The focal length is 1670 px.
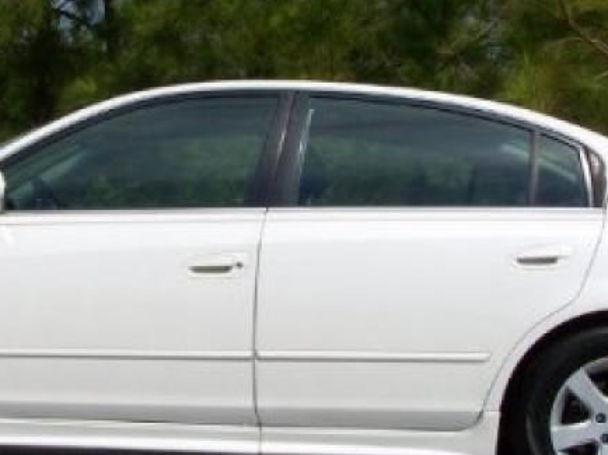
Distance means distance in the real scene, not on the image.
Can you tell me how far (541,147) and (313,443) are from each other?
135cm

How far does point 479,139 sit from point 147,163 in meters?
1.21

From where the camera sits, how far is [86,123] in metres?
6.05

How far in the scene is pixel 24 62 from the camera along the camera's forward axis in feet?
34.5

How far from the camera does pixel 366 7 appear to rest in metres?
9.94

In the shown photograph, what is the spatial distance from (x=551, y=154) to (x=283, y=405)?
1.34 meters

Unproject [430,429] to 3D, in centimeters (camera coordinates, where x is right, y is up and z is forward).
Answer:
(43, -69, 578)

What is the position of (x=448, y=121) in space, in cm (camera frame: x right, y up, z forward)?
(53, 39, 613)

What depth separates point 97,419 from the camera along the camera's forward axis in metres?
5.76

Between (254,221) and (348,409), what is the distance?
727mm

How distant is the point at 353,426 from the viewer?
5.77m

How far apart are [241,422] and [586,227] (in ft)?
4.51

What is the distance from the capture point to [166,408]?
5.76 m

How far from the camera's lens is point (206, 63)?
10015mm

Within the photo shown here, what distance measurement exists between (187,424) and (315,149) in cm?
109

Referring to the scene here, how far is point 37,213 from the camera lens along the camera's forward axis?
5.88 m

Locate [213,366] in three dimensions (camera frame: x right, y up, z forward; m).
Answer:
(-0.31, -0.48, 5.74)

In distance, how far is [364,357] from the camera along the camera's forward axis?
18.8ft
